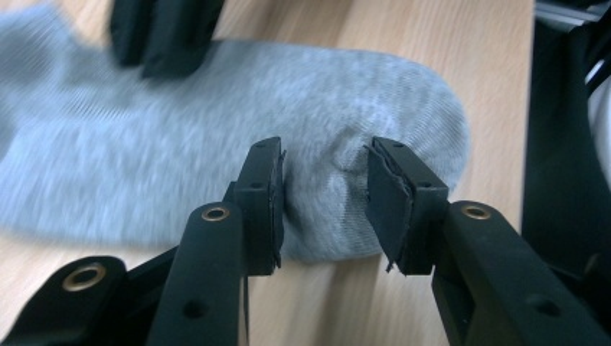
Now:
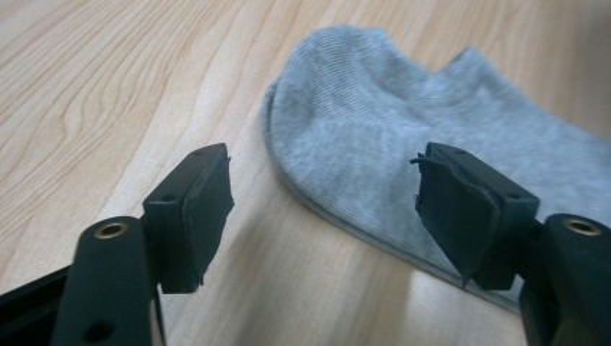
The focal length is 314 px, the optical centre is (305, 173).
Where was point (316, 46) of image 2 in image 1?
out of view
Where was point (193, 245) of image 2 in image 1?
on the gripper
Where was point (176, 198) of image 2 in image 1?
on the gripper
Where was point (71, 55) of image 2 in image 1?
out of view
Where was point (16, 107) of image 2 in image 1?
out of view
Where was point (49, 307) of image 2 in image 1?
on the gripper
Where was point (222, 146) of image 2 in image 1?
on the gripper
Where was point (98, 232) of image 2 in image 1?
on the gripper
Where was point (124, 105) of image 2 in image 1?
out of view
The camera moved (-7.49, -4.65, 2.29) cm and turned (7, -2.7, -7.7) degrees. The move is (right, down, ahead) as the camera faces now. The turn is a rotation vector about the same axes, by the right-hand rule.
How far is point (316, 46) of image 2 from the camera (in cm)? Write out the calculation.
Match in image 1: out of view, so can't triangulate
Depth: about 11.6 cm
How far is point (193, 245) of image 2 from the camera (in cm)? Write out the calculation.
Match in image 1: it moves with the camera, so can't triangulate
Depth: about 7.0 cm
